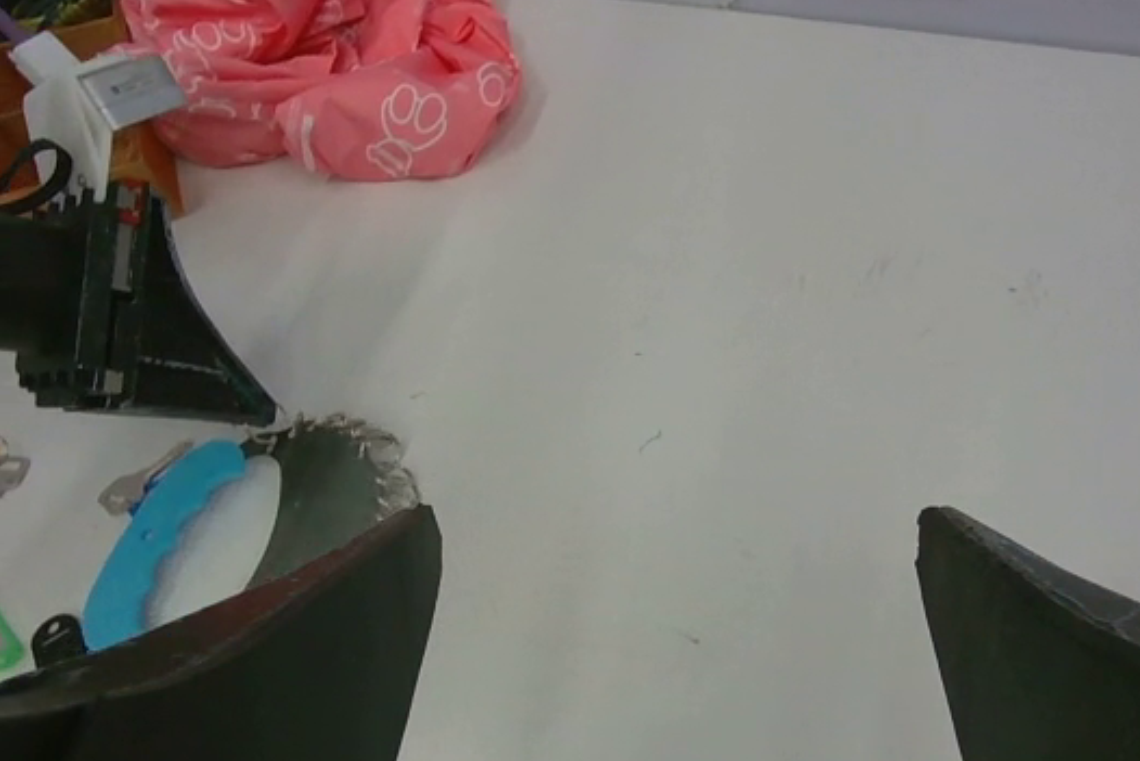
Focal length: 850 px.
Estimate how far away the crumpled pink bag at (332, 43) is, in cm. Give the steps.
Real size ≈ 26.4 cm
Edges: (131, 43), (510, 43)
Size in the image = 510 − 131 = 379 px
Depth = focal length × real size / size in the image = 850 × 26.4 / 379 = 59.2 cm
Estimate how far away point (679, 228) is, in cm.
53.5
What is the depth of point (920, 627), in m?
0.394
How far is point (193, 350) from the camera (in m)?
0.397
